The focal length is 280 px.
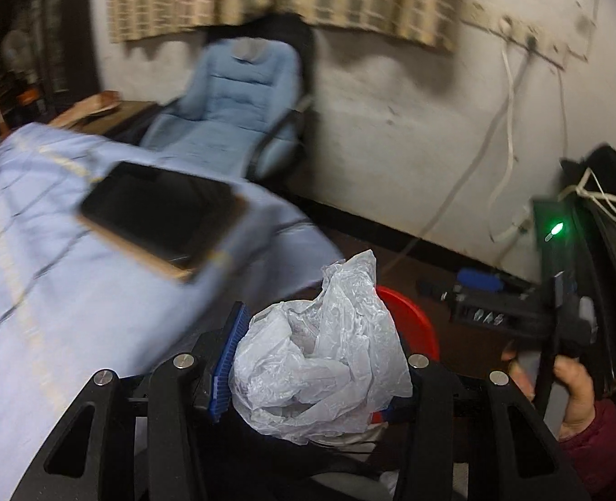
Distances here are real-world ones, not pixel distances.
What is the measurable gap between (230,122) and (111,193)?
810 millimetres

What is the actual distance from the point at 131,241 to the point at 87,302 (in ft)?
0.19

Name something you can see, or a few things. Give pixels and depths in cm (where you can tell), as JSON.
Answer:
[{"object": "crumpled white plastic bag", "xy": [320, 355], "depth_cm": 8.6}, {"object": "light blue cloth", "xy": [74, 301], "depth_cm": 15.5}, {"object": "dark tablet", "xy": [161, 214], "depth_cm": 18.7}, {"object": "red mesh bin", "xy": [415, 323]}]

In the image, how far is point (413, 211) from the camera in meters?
1.03

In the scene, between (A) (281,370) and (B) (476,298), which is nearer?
(A) (281,370)

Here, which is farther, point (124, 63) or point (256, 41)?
point (124, 63)

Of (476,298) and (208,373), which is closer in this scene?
(208,373)

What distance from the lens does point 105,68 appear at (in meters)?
1.10

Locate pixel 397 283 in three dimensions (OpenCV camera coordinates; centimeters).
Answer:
(36.8, 13.7, 110.4)

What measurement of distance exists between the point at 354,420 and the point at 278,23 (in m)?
0.98

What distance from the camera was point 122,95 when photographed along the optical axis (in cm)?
121.1

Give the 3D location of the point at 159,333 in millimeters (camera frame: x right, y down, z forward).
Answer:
(-92, 53, 152)

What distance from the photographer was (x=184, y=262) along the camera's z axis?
0.546 feet

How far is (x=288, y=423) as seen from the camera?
0.243 feet

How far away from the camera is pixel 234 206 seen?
20.0 cm

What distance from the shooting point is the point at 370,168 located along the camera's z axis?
989 mm

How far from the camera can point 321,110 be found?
2.948 ft

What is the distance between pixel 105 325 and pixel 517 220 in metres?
1.16
